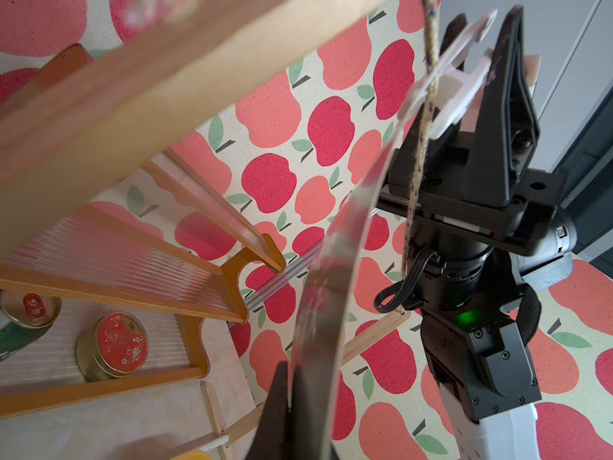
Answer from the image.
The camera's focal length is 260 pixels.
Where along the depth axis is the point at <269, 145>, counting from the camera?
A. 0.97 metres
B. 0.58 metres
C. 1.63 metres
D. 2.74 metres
B.
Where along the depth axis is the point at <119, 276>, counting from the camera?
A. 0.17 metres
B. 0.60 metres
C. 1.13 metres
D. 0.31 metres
D.
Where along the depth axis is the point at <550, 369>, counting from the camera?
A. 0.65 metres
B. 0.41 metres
A.
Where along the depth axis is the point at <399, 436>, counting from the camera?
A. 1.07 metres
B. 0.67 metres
B.
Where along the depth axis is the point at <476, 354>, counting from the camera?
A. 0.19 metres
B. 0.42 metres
A.
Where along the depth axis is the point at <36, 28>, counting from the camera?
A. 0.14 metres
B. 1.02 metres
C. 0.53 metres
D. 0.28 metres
D.
